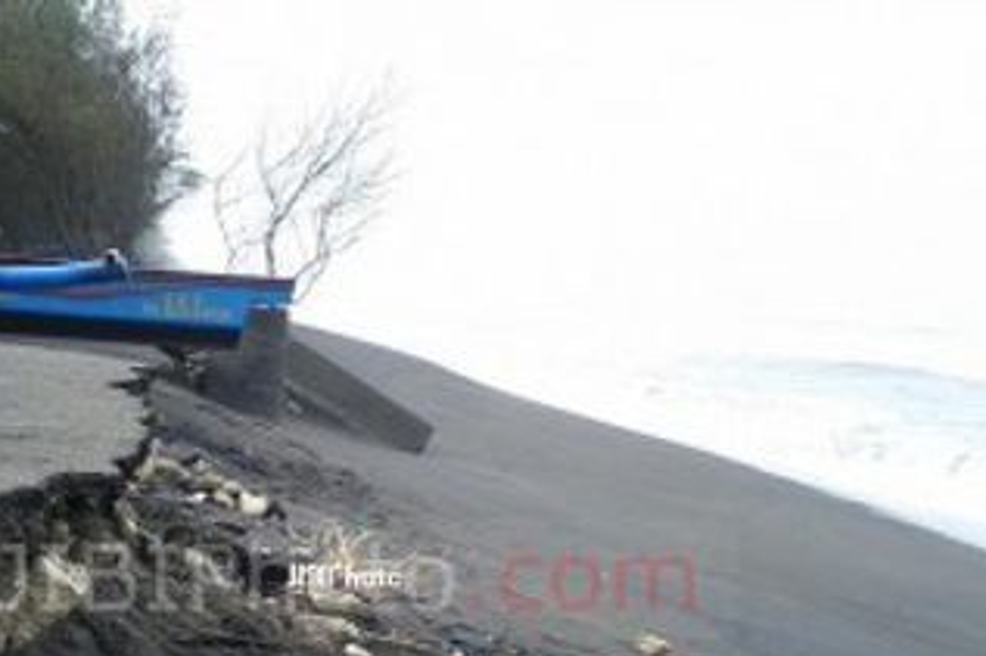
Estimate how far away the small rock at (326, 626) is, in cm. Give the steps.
Opposite edges: (292, 622), (359, 631)
Physical size ≈ 28.0 cm
Size in the image = √((359 − 292)² + (631 − 622)²) = 68 px
Focal length ≈ 1540 px
Distance = focal length × physical size ÷ size in the image = 1540 × 28.0 ÷ 68 = 634.1 cm
